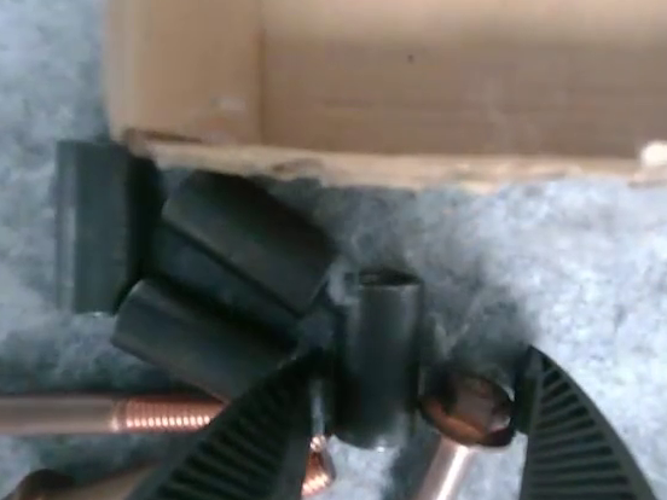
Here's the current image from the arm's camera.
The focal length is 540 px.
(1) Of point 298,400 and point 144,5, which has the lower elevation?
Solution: Point 298,400
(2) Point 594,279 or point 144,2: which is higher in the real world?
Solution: Point 144,2
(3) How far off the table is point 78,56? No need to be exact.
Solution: ~0 inches
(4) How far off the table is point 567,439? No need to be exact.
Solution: ~1 inch
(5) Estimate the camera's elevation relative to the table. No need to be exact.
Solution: ~5 inches
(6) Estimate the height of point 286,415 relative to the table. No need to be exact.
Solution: ~1 inch
